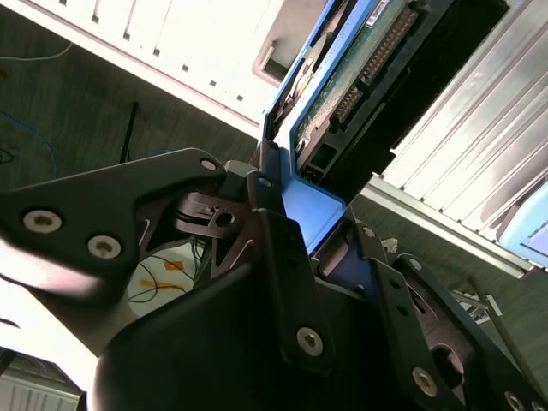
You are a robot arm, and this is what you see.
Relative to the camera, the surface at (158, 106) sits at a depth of 131.6 centimeters.
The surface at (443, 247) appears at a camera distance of 160.3 centimeters.
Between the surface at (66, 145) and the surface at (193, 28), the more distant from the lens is the surface at (66, 145).
